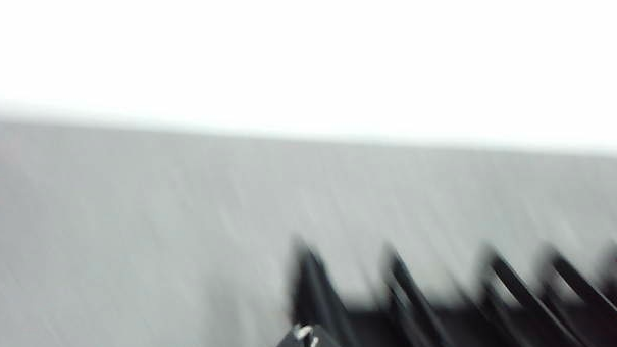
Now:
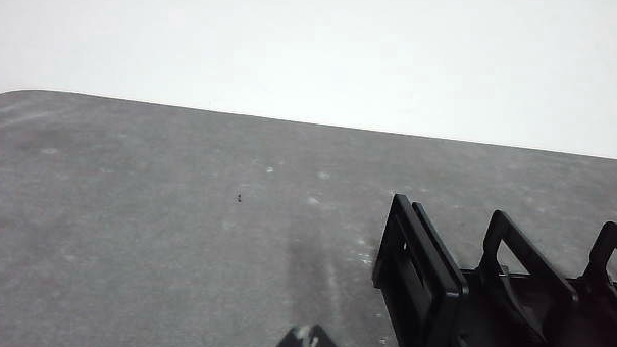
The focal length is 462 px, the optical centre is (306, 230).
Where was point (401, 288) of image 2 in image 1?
hidden
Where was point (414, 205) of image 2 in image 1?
[311, 254]
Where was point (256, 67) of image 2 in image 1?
[165, 86]
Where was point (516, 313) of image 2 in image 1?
[406, 341]
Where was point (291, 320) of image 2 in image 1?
out of view
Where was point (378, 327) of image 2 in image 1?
out of view
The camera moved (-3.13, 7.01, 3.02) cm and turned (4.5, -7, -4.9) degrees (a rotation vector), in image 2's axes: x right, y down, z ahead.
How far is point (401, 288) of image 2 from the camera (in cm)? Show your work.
Same point in image 1: hidden, so can't triangulate
Depth by eye ≈ 32.7 cm
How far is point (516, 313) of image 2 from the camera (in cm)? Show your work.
Same point in image 1: (406, 341)
Lens distortion: small
Corrected for the turn = (406, 341) rotated by (-4.5, 7, 4.9) degrees = (458, 396)
Shift in y = 396 - 313 = 83 px
Pixels from centre = 396 - 230 = 166 px
Depth = (focal length * move down - pixels from centre * move ahead) / shift = (462 * 7.01 - 166 * 3.02) / 83 = (3238.62 - 501.32) / 83 = 2737.3 / 83 = 33.0 cm
